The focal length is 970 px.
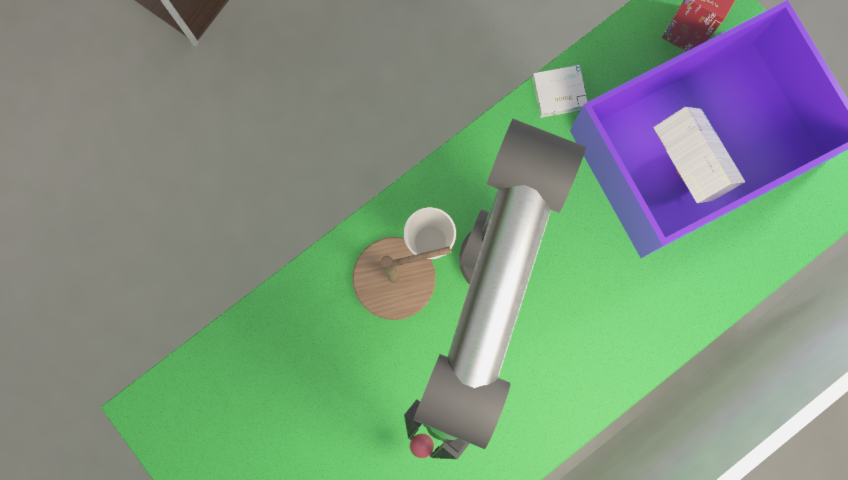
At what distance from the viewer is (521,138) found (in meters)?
1.265

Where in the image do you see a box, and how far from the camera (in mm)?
(559, 91), 1720 mm

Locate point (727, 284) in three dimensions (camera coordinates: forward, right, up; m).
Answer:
(1.695, 0.530, -0.078)

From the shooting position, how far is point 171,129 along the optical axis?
239.7 cm

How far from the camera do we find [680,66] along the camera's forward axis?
162.4 cm

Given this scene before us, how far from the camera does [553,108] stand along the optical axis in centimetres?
171.6

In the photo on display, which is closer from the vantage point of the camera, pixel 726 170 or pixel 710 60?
pixel 726 170

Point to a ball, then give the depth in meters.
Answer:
[421, 445], 1.550 meters

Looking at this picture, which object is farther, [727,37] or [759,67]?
[759,67]

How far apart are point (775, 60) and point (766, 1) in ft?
2.634

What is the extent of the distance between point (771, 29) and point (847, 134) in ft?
0.734

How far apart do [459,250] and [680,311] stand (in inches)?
15.70

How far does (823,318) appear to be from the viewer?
1824 millimetres

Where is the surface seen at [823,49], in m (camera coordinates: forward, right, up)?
(2.403, 0.989, 0.471)

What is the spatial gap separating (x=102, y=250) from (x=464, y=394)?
1.371 m

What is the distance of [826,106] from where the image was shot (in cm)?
161.9

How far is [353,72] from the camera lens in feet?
7.910

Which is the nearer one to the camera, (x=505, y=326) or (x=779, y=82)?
(x=505, y=326)

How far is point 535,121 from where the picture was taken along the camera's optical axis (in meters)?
1.741
